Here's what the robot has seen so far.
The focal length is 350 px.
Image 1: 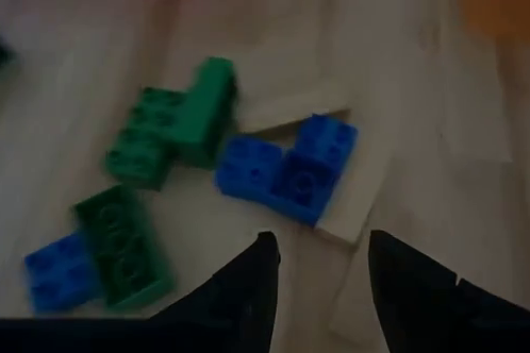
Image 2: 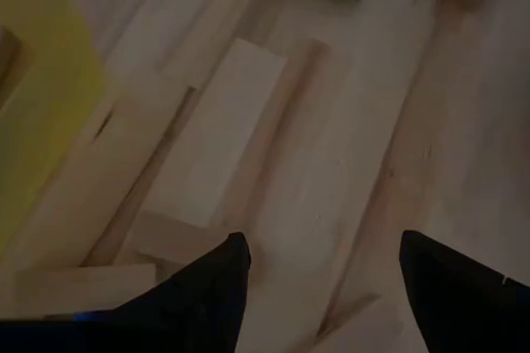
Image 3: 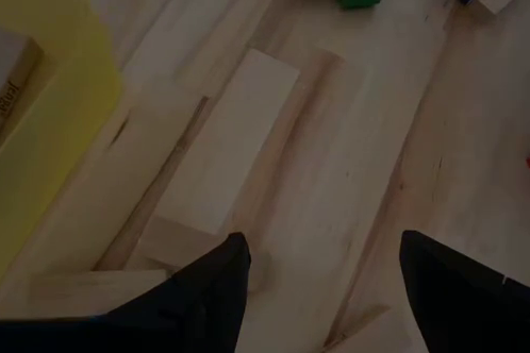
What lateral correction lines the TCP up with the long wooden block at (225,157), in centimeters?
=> 6.0 left
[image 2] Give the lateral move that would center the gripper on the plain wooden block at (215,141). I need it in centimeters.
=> 6.6 left
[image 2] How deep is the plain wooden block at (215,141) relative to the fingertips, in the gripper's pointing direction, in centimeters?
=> 13.7
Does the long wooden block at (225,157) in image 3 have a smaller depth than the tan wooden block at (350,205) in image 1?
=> no
